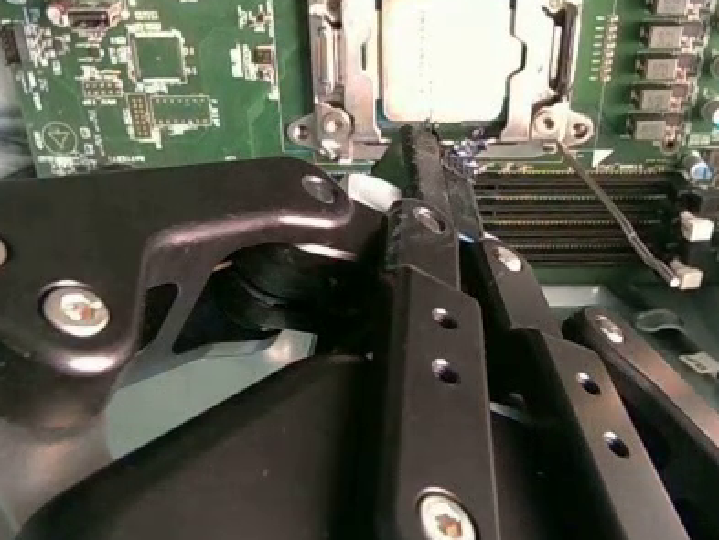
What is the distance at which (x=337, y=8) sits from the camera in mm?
217

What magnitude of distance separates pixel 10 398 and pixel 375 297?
51 mm

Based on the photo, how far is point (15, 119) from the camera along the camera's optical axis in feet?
0.861

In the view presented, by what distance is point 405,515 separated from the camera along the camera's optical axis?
0.066 meters

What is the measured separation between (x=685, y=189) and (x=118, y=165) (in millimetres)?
195

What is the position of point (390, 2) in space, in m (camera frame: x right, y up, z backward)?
(0.009, 0.080, -0.212)

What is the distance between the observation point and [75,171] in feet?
0.841

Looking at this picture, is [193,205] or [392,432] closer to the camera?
[392,432]

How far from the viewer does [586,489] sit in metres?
0.078

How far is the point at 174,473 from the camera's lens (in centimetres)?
6.8

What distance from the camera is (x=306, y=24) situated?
0.224m

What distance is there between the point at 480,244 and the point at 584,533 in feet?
0.198

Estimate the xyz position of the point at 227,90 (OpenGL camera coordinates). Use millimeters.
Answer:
(-44, 60, -237)

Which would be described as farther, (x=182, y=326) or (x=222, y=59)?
(x=222, y=59)

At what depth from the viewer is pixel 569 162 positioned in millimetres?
242

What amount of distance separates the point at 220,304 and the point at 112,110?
0.159 m
